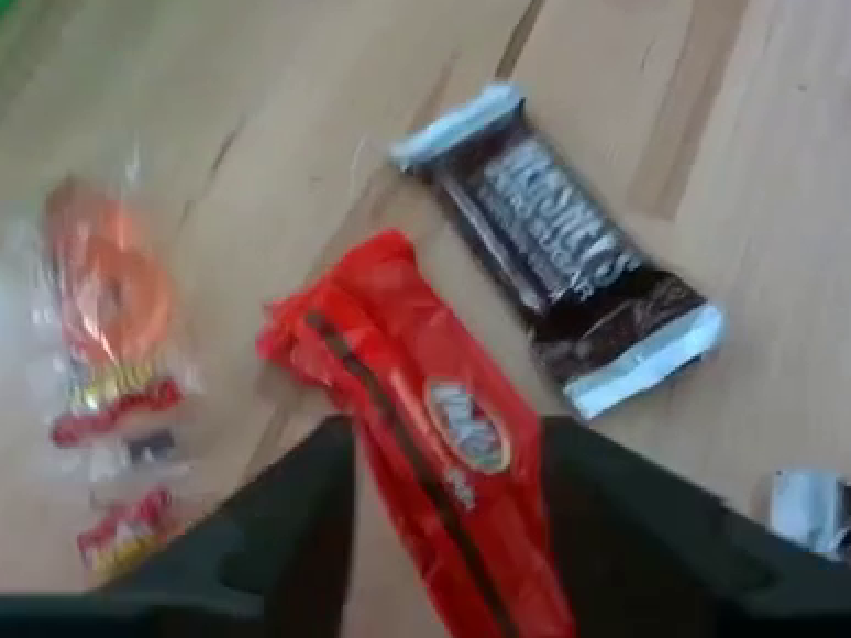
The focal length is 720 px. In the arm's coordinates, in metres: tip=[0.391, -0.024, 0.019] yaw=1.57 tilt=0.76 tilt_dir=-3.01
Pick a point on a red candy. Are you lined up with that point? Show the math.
Red candy: at (434, 478)
Spot straight below the gripper: (452, 455)
Offset right in the picture ≈ -0.003 m
Offset up in the picture ≈ -0.003 m
Picture right, in the arm's axes = (cos(yaw), sin(yaw)) = (cos(1.57), sin(1.57)) = (0.001, 1.000)
Picture up, in the arm's axes = (-sin(yaw), cos(yaw)) = (-1.000, 0.001)
Move = offset right × picture right + offset up × picture up = -0.003 × (0.001, 1.000) + (-0.003) × (-1.000, 0.001) = (0.003, -0.003) m
New position = tip + move = (0.391, -0.024) + (0.003, -0.003) = (0.394, -0.027) m
Distance to move = √(0.003² + (-0.003)²) = 0.004 m
Lined up (within 0.02 m)? 0.004 < 0.02, so yes
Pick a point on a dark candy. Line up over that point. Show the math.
Dark candy: at (559, 249)
Spot straight below the gripper: (452, 455)
Offset right in the picture ≈ 0.022 m
Offset up in the picture ≈ 0.042 m
Picture right, in the arm's axes = (cos(yaw), sin(yaw)) = (cos(1.57), sin(1.57)) = (0.001, 1.000)
Picture up, in the arm's axes = (-sin(yaw), cos(yaw)) = (-1.000, 0.001)
Move = offset right × picture right + offset up × picture up = 0.022 × (0.001, 1.000) + 0.042 × (-1.000, 0.001) = (-0.042, 0.022) m
New position = tip + move = (0.391, -0.024) + (-0.042, 0.022) = (0.349, -0.002) m
Distance to move = √((-0.042)² + 0.022²) = 0.047 m
Already lined up (within 0.02 m)? 0.047 ≥ 0.02, so no
